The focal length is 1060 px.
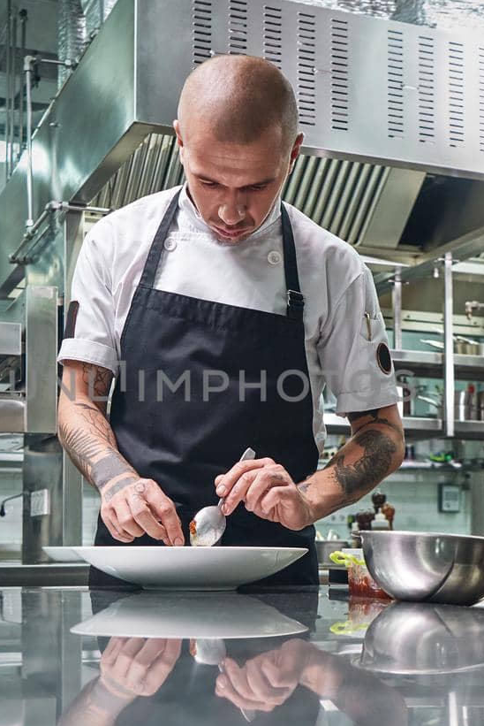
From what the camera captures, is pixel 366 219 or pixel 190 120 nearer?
pixel 190 120

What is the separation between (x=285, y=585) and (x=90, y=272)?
663 mm

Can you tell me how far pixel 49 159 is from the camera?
362 cm

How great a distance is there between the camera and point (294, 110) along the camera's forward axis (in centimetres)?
188

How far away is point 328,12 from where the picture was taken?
3.09m

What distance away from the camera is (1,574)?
119 inches

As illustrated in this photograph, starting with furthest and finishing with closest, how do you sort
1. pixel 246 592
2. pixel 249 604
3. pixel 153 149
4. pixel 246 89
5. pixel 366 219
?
pixel 366 219
pixel 153 149
pixel 246 89
pixel 246 592
pixel 249 604

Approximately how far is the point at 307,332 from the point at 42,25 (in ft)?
11.9

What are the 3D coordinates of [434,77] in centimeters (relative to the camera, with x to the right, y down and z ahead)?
(58, -86, 323)

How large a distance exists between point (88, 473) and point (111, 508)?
0.27 meters

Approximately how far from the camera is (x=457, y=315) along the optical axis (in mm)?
5405

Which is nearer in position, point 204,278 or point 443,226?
point 204,278

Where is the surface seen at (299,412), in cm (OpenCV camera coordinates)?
(10, 8, 180)

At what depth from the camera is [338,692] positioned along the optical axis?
53 centimetres

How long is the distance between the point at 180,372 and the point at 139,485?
46 cm

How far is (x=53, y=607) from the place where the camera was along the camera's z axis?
1213 millimetres

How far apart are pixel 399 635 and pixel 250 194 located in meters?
1.13

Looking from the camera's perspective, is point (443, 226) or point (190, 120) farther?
point (443, 226)

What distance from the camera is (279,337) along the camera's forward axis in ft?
6.13

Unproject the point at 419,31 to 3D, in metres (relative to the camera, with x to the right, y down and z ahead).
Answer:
(0.54, -1.00, 3.25)

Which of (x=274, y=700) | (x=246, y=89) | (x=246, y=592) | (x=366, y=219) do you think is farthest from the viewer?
(x=366, y=219)

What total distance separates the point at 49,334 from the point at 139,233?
1.49 m

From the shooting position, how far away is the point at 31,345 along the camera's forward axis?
3.35 m
